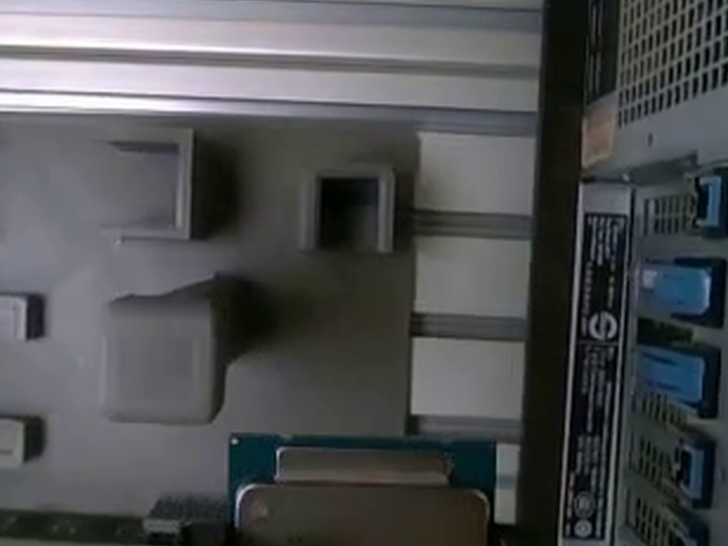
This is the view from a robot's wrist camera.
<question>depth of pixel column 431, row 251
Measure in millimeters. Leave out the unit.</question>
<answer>362</answer>
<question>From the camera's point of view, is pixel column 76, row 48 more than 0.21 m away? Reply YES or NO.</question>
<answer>YES.</answer>
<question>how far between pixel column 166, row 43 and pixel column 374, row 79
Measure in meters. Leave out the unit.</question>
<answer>0.082</answer>
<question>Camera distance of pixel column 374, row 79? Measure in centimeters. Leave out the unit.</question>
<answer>35.9</answer>
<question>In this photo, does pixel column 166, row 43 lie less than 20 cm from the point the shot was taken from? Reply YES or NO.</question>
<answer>NO.</answer>
